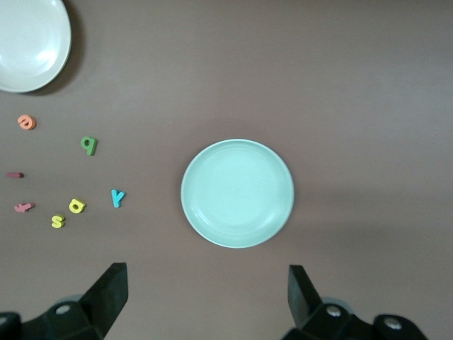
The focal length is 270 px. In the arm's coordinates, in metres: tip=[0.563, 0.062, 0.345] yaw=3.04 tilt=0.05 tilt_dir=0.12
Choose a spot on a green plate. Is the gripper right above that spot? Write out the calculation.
Green plate: at (238, 192)
Where the gripper would land: (229, 180)
Offset right in the image ≈ 0.016 m
Offset up in the image ≈ -0.022 m
Image right, in the arm's axes = (cos(yaw), sin(yaw)) = (cos(3.04), sin(3.04)) = (-0.995, 0.101)
Image up, in the arm's axes = (-sin(yaw), cos(yaw)) = (-0.101, -0.995)
Move = offset right * image right + offset up * image up = 0.016 * (-0.995, 0.101) + (-0.022) * (-0.101, -0.995) = (-0.014, 0.024) m
New position = tip + move = (0.563, 0.062) + (-0.014, 0.024) = (0.549, 0.086) m
Distance to move = sqrt((-0.014)^2 + 0.024^2) = 0.028 m
Lined up (within 0.02 m)? 0.028 >= 0.02, so no
